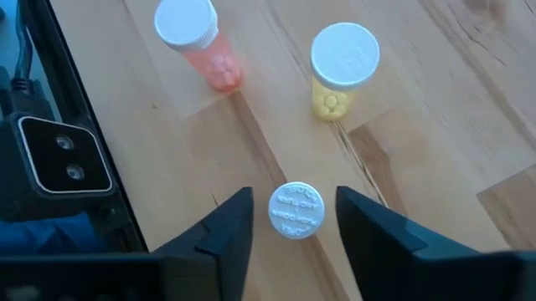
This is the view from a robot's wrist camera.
Seen from the camera, does reaching the pink bottle at pixel (199, 43) from its left put the hand between the white-capped bottle at pixel (295, 208) and the pink bottle at pixel (199, 43)?
=> no
Trimming the image upward from its lower edge, which of the pink bottle at pixel (199, 43) or the white-capped bottle at pixel (295, 208) is the first to be trimmed off?
=> the white-capped bottle
Someone faces the lens and wants the pink bottle at pixel (199, 43). Starting from the yellow bottle at pixel (340, 68), which way should they reach, their right or left?
=> right
Turn the image a quarter turn counterclockwise. Which of the pink bottle at pixel (199, 43) or the white-capped bottle at pixel (295, 208) would then be further left?
=> the pink bottle
